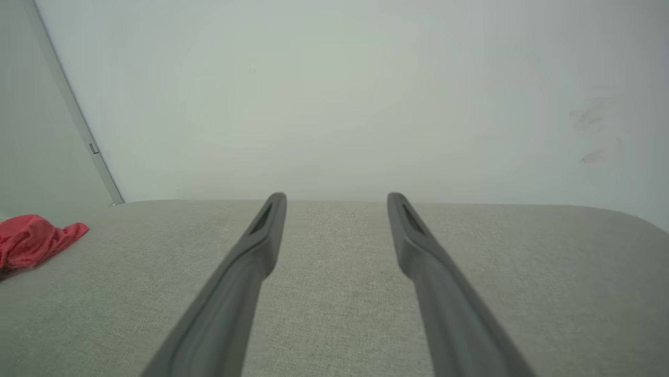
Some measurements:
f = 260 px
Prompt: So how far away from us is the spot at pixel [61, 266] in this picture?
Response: About 376 mm.

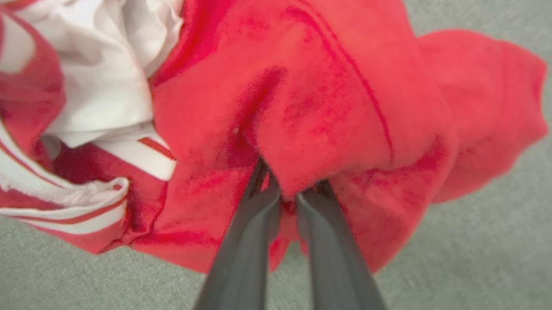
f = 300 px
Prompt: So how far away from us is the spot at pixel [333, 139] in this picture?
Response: About 87 mm.

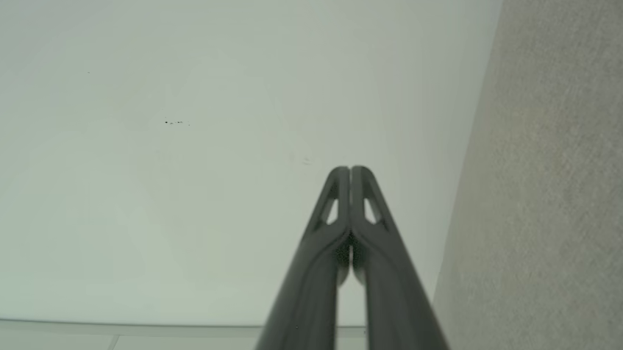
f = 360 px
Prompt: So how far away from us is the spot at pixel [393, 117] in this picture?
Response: About 656 mm.

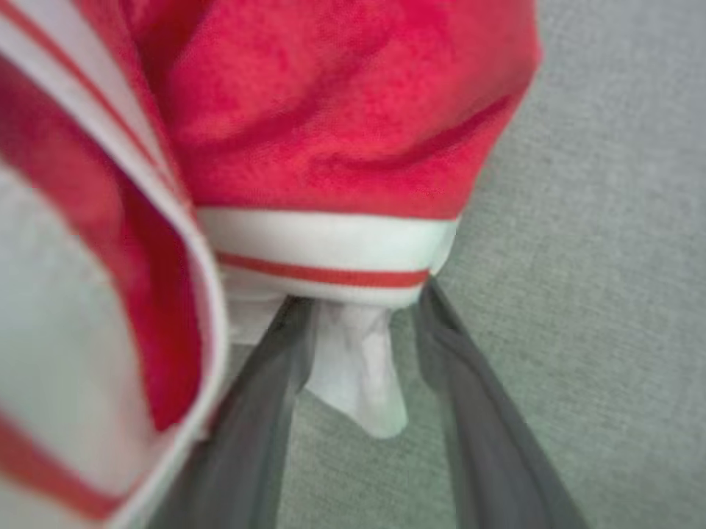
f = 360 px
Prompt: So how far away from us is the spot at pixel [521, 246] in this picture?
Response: About 124 mm.

